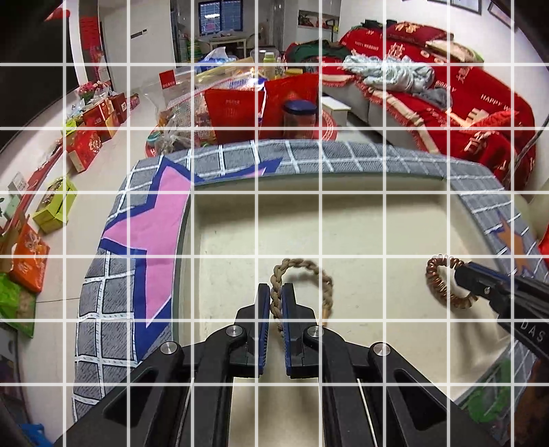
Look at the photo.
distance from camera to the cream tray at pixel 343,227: 18.5cm
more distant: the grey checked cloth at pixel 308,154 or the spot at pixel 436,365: the grey checked cloth at pixel 308,154
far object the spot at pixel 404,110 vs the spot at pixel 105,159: the spot at pixel 105,159
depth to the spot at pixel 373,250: 17.1cm
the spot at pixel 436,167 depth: 27.4cm
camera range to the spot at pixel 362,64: 106.6cm
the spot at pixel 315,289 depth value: 15.0cm
